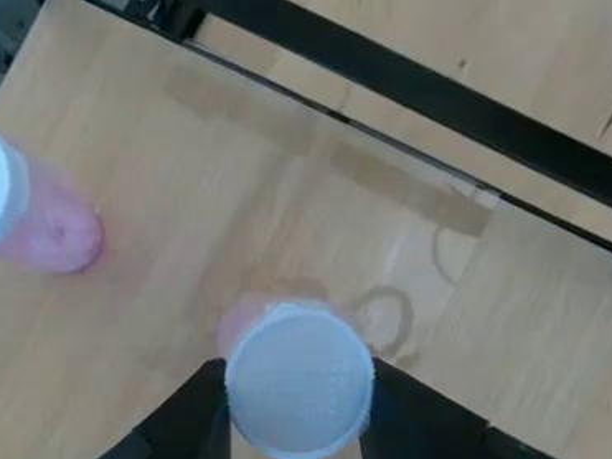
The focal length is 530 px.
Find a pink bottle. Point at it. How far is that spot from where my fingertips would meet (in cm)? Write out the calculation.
Where the fingertips would meet: pixel (300, 380), depth ≈ 10.9 cm
Pink bottle: pixel (299, 382), depth ≈ 8.7 cm
Ahead = object depth - fingertip depth = 8.7 - 10.9 = -2.2 cm
Right of the fingertips ≈ -0.2 cm
Down from the fingertips ≈ -0.3 cm
Total distance = √(ahead² + right² + down²) = √((-2.2)² + (-0.2)² + (-0.3)²) = 2.2 cm
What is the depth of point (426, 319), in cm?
14.8
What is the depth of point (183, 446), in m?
0.068
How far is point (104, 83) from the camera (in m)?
0.158
